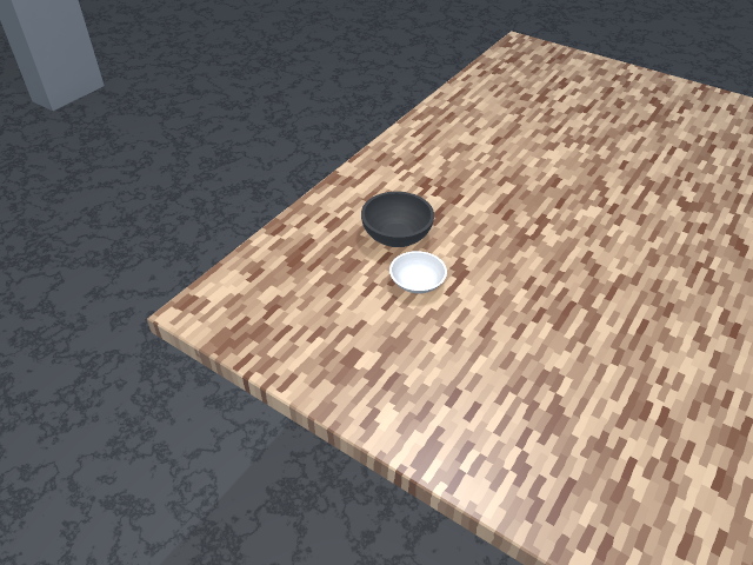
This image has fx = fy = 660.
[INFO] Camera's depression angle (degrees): 45 deg
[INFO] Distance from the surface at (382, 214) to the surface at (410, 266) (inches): 4.4 in
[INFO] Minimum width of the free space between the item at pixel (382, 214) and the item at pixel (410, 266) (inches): 0.5 in
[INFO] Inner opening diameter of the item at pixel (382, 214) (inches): 3.7 in
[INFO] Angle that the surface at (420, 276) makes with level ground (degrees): 2 deg
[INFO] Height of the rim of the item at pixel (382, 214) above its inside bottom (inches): 1.5 in
